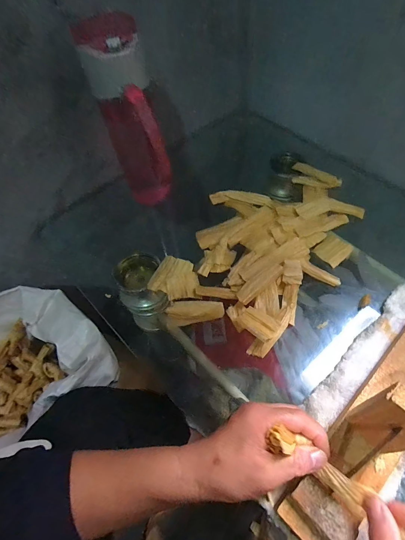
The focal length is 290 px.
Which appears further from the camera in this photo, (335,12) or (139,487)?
(335,12)

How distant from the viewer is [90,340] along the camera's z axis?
17.39 inches

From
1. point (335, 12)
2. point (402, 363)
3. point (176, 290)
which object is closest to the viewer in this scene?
point (402, 363)

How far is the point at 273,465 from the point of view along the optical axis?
21.2cm

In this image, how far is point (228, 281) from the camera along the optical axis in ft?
1.293

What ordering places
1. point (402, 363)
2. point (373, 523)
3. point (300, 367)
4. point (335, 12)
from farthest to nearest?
point (300, 367), point (335, 12), point (402, 363), point (373, 523)

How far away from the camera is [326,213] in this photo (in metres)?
0.444

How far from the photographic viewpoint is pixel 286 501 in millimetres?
240

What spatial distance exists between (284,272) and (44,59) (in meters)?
0.409

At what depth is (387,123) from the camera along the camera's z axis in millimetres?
452

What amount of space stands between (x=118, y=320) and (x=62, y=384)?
16.7cm

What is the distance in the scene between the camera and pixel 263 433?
0.739 ft

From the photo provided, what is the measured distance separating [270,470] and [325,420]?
0.107 metres

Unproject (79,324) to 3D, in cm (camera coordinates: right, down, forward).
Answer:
(-18.7, 8.6, 45.4)

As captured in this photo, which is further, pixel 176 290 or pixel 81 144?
pixel 81 144

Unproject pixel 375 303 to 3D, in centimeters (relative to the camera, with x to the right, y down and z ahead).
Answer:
(22.7, 4.4, 36.1)

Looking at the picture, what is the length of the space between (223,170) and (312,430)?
0.559m

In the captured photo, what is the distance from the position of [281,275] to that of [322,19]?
40.0 cm

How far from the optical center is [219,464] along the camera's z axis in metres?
0.219

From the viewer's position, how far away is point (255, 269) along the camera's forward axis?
390 mm

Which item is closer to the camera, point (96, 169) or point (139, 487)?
point (139, 487)

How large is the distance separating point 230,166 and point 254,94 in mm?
138

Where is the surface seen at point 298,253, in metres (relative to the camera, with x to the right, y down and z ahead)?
(0.133, -0.021, 0.394)
